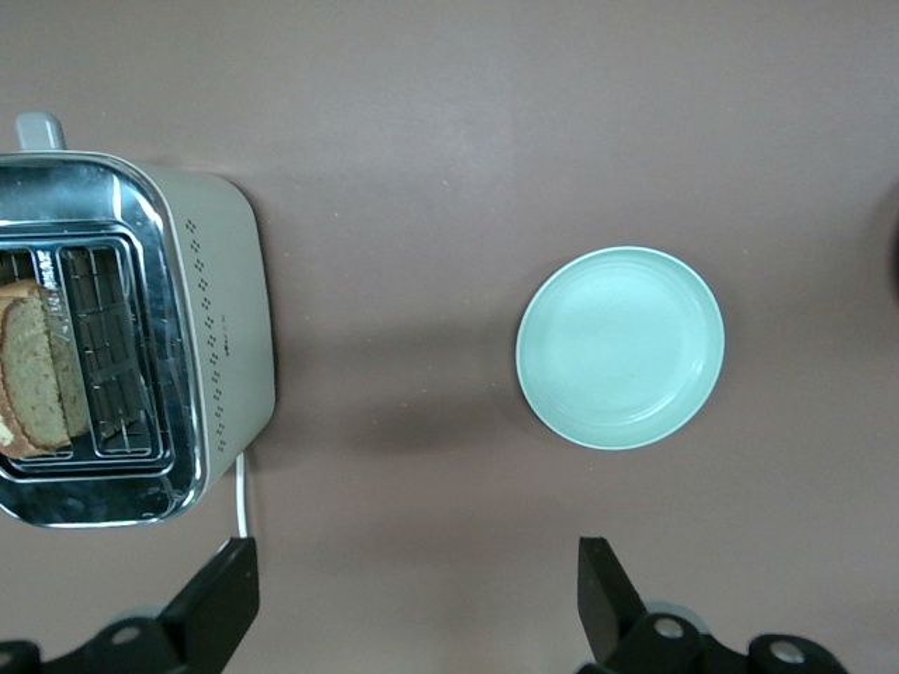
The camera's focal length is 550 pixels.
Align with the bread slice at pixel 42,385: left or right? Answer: left
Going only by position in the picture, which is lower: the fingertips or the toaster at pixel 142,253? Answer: the fingertips
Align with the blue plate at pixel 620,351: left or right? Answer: right
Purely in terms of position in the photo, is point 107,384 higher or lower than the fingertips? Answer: higher
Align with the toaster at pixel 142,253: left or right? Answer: left
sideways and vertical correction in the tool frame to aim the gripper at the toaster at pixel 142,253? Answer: left by 18.2 centimeters and up by 10.2 centimeters
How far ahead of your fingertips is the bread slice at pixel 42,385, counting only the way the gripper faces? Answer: 17.0 centimeters
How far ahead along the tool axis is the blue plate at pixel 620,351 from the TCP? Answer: 37.5 centimeters
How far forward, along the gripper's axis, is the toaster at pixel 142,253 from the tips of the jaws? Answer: 17.8 centimeters
